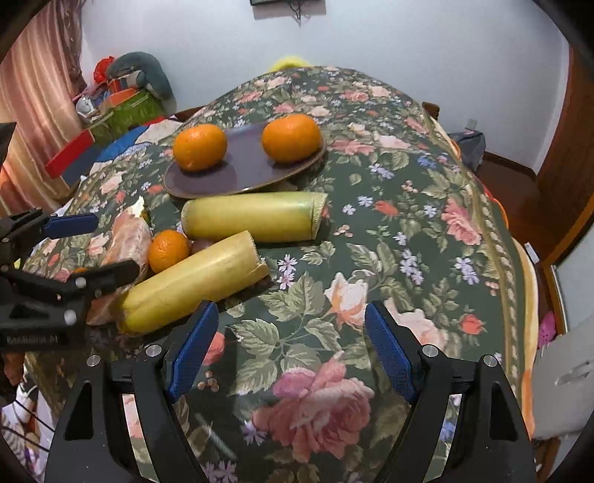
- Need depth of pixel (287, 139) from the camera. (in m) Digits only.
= 0.206
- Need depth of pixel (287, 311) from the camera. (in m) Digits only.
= 0.136
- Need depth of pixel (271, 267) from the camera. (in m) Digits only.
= 0.158
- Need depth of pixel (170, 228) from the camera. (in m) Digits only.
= 0.203
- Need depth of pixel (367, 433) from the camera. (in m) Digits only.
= 0.087
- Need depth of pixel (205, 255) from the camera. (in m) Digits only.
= 0.132
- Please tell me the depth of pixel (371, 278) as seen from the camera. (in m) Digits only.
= 0.148
